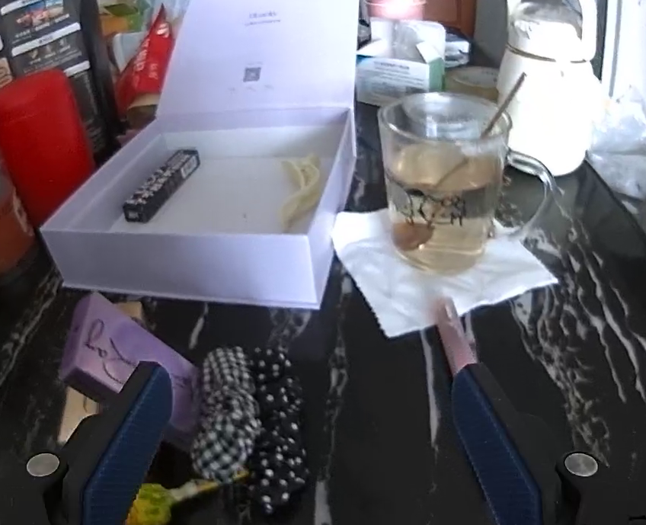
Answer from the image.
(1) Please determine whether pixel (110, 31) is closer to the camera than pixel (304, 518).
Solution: Nope.
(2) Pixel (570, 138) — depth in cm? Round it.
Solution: I'd say 39 cm.
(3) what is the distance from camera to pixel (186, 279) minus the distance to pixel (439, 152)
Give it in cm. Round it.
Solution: Depth difference is 6 cm.
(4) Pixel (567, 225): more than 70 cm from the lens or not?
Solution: Nope.
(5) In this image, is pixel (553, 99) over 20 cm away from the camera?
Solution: Yep.
